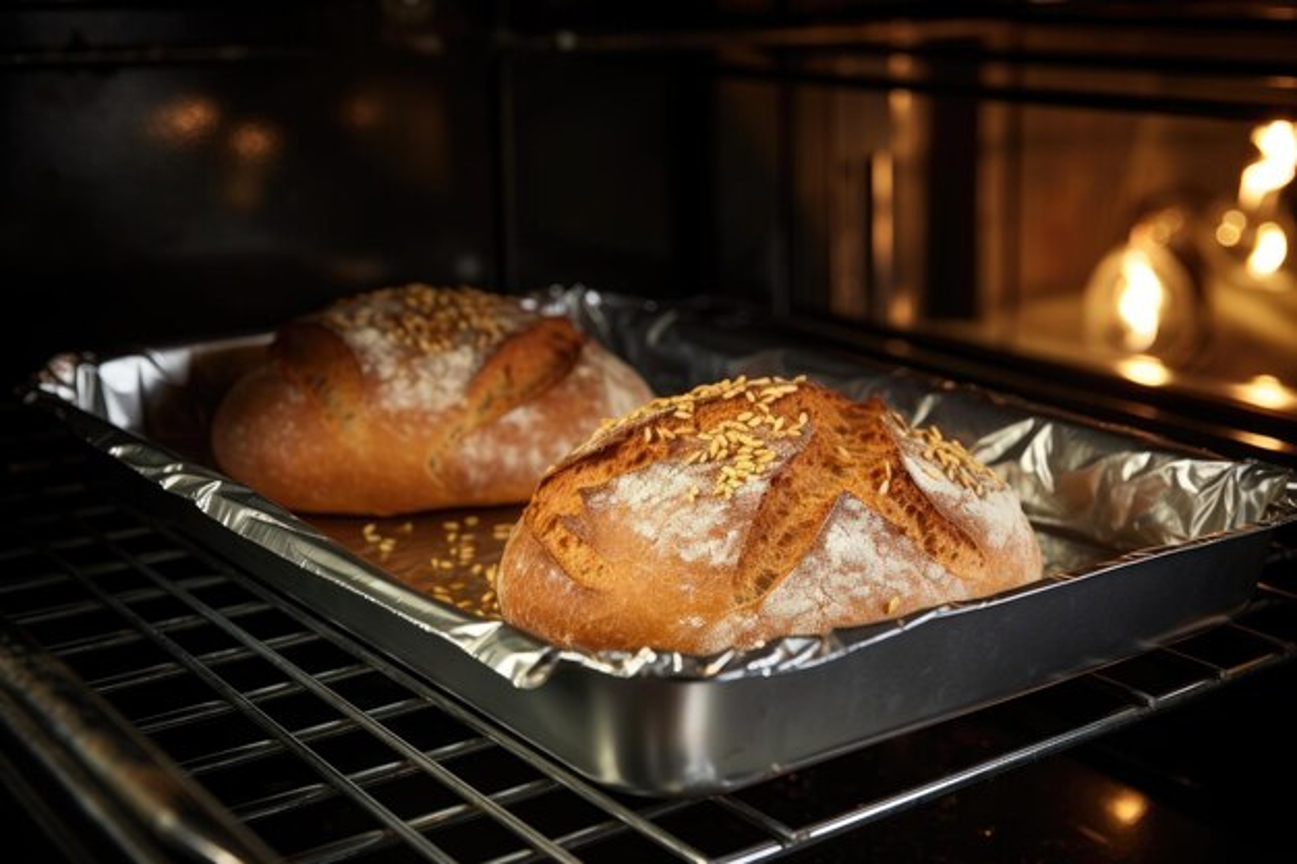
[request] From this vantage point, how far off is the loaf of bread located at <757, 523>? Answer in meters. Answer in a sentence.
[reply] The camera sees the loaf of bread located at <757, 523> at a depth of 0.95 meters.
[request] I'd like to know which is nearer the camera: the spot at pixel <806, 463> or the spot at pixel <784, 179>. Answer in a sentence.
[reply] Looking at the spot at pixel <806, 463> and the spot at pixel <784, 179>, what sits nearer the lens is the spot at pixel <806, 463>.
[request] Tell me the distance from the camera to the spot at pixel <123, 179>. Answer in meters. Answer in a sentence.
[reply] The estimated depth of the spot at pixel <123, 179> from the camera is 1.22 meters.
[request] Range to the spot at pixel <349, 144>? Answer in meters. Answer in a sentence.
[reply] As far as I can tell, the spot at pixel <349, 144> is 1.27 meters from the camera.
